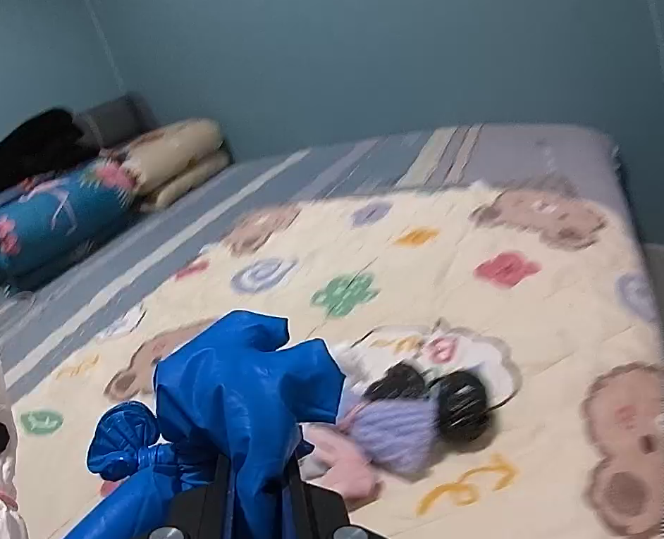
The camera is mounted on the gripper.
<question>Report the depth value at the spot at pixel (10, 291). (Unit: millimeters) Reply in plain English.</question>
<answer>The spot at pixel (10, 291) has a depth from the camera of 1350 mm.</answer>
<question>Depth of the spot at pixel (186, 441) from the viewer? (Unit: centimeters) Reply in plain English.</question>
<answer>From the viewpoint of this photo, the spot at pixel (186, 441) is 10.9 cm away.</answer>
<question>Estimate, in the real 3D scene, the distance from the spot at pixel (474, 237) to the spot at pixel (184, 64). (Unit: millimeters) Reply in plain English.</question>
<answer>distance from the spot at pixel (474, 237) to the spot at pixel (184, 64) is roughly 2018 mm</answer>
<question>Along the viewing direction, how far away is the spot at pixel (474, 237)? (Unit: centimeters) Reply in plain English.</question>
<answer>From where the picture was taken, the spot at pixel (474, 237) is about 62.9 cm away.</answer>
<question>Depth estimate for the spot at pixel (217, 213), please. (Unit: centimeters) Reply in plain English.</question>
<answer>The spot at pixel (217, 213) has a depth from the camera of 140.4 cm.</answer>
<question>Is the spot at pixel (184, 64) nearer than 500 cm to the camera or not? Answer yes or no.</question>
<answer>Yes</answer>
